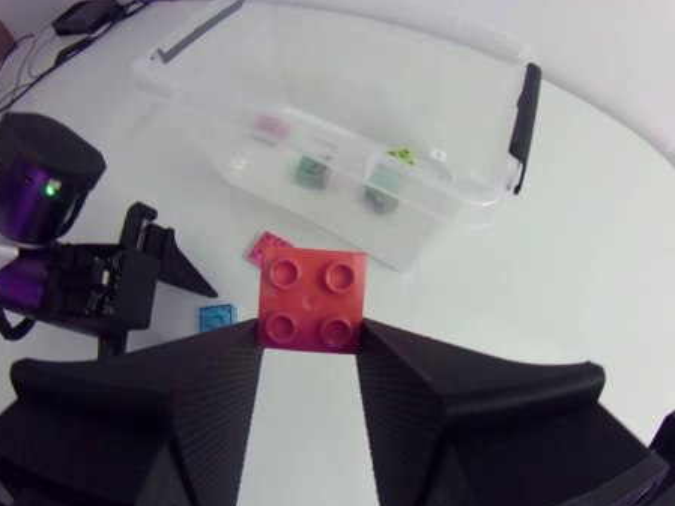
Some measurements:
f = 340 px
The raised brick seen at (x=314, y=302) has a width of 30 mm.
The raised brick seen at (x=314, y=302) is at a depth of 99 mm.
